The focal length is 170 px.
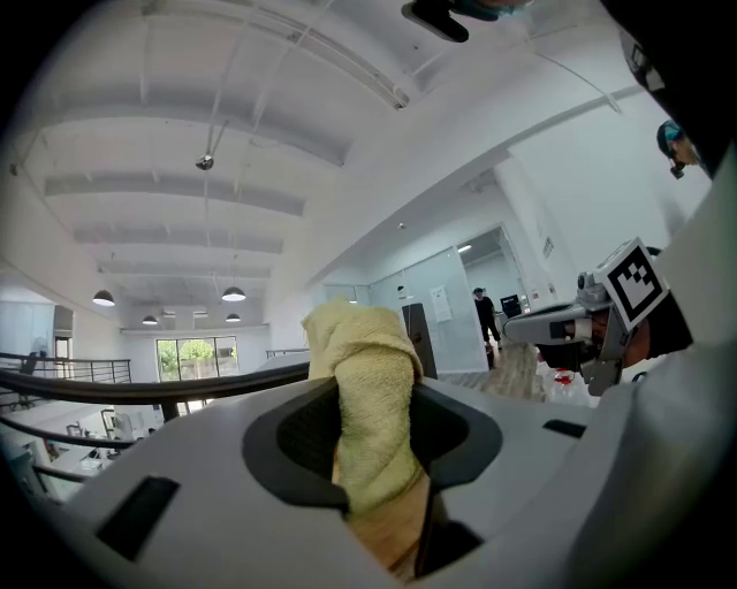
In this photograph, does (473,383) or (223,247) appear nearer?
(473,383)

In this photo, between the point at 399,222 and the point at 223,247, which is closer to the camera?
the point at 399,222

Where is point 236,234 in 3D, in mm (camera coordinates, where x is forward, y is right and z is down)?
(3440, -3139, -1415)

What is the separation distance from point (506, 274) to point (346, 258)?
12.154 feet

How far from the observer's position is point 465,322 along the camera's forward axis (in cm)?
299.0

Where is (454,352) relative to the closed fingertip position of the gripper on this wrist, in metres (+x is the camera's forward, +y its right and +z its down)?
(3.000, 1.684, 1.120)

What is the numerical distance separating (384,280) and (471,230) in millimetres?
2376

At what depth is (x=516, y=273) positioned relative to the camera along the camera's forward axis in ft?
8.513

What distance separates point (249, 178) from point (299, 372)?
3.345m

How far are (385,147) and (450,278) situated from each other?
2.547 m

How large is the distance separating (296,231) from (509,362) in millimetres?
5158

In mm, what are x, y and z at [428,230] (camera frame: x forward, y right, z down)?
(3511, 1310, -1355)

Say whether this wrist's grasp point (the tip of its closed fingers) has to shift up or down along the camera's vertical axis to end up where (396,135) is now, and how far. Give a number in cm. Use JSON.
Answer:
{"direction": "up", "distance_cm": 188.1}

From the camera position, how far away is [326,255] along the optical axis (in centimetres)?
261.7

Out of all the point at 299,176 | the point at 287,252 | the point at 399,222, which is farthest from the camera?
the point at 287,252

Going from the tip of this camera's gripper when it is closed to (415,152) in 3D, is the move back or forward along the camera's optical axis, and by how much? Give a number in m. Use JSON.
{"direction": "forward", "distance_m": 1.299}

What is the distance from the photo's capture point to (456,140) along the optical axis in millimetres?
1084

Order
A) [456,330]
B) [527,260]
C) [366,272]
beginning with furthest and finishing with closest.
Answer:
[366,272], [456,330], [527,260]

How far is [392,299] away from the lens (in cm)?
427.6

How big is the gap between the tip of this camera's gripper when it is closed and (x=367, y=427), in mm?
36

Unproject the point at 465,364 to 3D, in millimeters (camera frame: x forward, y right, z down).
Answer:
(2920, 1860, 1358)

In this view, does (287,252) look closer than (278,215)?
No

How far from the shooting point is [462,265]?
3.060 metres

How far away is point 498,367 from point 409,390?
11.897 feet

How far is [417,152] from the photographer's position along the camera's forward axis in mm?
1388

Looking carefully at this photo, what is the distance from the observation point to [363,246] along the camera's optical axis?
88.68 inches

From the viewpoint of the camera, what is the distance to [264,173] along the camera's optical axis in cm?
234.8
